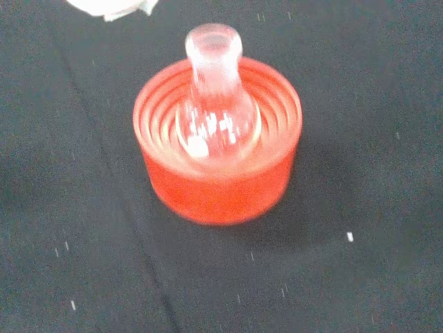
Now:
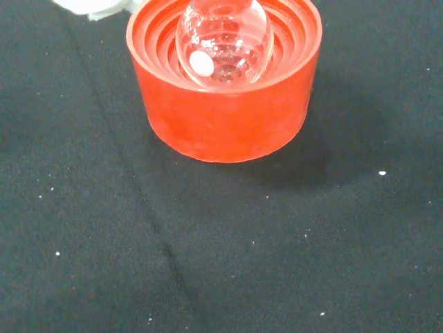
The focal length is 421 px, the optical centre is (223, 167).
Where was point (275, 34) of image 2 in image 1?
[261, 111]
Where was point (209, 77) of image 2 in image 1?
[204, 157]
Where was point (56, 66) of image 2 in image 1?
[66, 123]
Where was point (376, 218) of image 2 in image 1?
[342, 278]
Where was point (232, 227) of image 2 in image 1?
[221, 284]
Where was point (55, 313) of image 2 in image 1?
out of view
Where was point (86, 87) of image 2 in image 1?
[94, 145]
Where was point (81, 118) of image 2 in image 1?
[90, 177]
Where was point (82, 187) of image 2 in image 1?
[93, 245]
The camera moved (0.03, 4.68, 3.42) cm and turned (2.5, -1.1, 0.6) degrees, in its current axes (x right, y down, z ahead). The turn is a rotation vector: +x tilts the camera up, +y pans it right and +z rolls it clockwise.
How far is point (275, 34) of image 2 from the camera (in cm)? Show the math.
Match in image 1: (261, 111)
Lens distortion: small
With the camera's turn undone = (261, 111) rotated by (-2.5, 1.1, -0.6) degrees = (268, 129)
Disparity in y = 129 − 34 = 95 px
Pixels from centre = 129 − 167 = -38 px
Depth = (focal length × move down − pixels from centre × move ahead) / disparity = (421 × 4.68 − (-38) × 3.42) / 95 = (1970.28 − (-129.96)) / 95 = 2100.24 / 95 = 22.1 cm
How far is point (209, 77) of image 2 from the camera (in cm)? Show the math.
Match in image 1: (204, 157)
Lens distortion: small
With the camera's turn undone = (204, 157) rotated by (-2.5, 1.1, -0.6) degrees = (212, 176)
Disparity in y = 176 − 77 = 99 px
Pixels from centre = 176 − 167 = 9 px
Depth = (focal length × move down − pixels from centre × move ahead) / disparity = (421 × 4.68 − 9 × 3.42) / 99 = (1970.28 − 30.78) / 99 = 1939.5 / 99 = 19.6 cm
